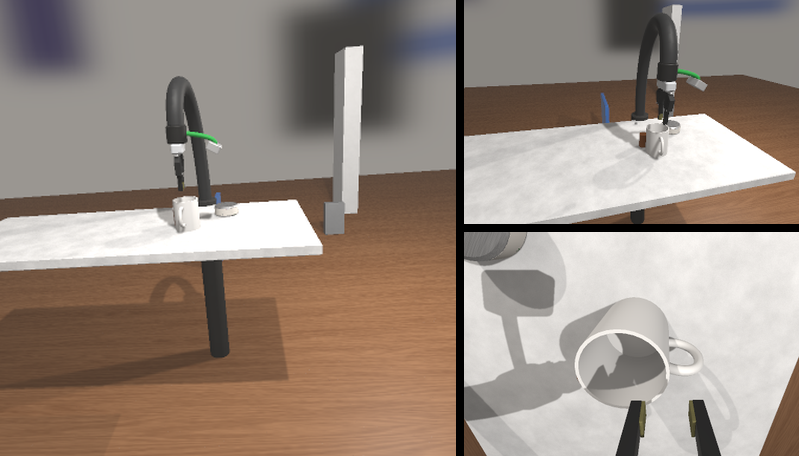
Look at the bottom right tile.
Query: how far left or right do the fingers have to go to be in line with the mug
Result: 0.045 m to the left or so.
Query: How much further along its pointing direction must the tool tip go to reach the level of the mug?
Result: Roughly 0.130 m.
